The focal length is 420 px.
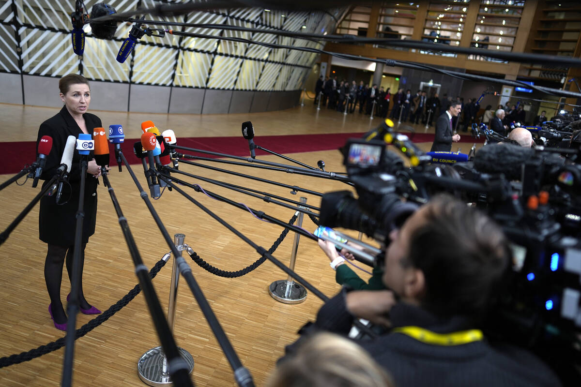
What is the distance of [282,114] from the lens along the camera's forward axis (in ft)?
53.1

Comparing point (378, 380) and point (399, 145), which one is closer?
point (378, 380)

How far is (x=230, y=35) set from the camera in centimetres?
1254

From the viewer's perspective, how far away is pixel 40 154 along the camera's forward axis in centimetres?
240

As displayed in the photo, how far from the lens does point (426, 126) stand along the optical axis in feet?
59.6

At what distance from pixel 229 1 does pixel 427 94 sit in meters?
20.2

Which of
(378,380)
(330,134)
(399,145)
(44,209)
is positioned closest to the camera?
(378,380)

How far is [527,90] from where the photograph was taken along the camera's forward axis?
2178 millimetres

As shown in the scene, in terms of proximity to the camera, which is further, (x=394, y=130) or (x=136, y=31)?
(x=136, y=31)

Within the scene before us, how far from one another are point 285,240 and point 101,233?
1.99 metres

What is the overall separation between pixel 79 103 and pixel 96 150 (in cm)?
46

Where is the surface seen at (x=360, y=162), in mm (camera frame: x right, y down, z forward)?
(191, -83, 1141)

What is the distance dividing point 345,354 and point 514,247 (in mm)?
519

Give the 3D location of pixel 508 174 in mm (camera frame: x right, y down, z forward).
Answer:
(642, -56, 1243)

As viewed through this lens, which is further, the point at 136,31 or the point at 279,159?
the point at 279,159

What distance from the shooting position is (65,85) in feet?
8.95

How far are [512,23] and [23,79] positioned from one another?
19.3 m

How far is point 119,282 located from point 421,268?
10.6ft

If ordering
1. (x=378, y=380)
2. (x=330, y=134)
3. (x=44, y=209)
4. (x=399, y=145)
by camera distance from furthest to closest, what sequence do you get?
(x=330, y=134) > (x=44, y=209) > (x=399, y=145) > (x=378, y=380)

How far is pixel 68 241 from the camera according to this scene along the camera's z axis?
274 centimetres

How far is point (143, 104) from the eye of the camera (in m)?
12.0

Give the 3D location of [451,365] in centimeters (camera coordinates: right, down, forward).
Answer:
(31, 33, 82)

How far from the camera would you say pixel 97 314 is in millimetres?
3086
